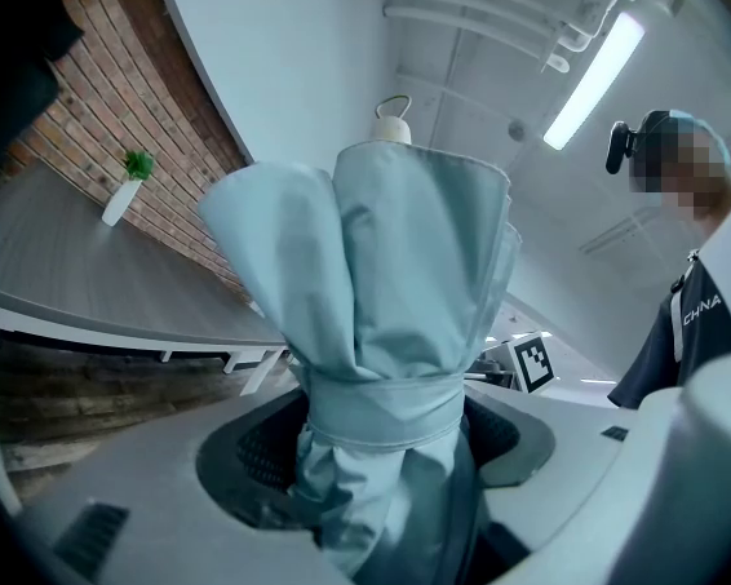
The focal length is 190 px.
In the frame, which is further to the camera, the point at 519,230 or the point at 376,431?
the point at 519,230

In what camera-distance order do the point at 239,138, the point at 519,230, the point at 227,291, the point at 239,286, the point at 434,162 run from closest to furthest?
the point at 434,162 → the point at 239,138 → the point at 227,291 → the point at 239,286 → the point at 519,230

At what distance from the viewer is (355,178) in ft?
0.23

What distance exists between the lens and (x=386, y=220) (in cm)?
7.0

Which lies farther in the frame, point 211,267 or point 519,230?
point 519,230

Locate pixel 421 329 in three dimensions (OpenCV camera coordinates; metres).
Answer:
(0.021, 0.014, 0.072)

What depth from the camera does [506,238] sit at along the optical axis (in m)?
0.08

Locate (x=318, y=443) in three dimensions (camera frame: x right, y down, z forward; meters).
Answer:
(-0.022, 0.068, 0.075)

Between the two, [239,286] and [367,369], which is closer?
[367,369]

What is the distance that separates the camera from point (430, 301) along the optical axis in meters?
0.07

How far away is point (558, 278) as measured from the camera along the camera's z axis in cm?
158.9

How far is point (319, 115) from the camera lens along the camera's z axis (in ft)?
3.42

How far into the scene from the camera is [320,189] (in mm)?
72

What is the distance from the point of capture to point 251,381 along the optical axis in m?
0.92

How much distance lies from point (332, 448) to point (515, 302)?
91.36 inches

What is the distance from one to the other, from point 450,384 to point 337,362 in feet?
0.16

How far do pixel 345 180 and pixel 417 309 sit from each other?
0.06 m

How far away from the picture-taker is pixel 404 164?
0.07m

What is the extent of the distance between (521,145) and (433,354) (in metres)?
2.41

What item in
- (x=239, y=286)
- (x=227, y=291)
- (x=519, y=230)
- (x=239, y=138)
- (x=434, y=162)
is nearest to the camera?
(x=434, y=162)

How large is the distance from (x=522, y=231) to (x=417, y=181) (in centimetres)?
249.3

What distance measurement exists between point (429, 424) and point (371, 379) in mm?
33

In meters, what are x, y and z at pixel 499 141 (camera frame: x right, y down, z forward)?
(1.324, -1.555, 1.408)
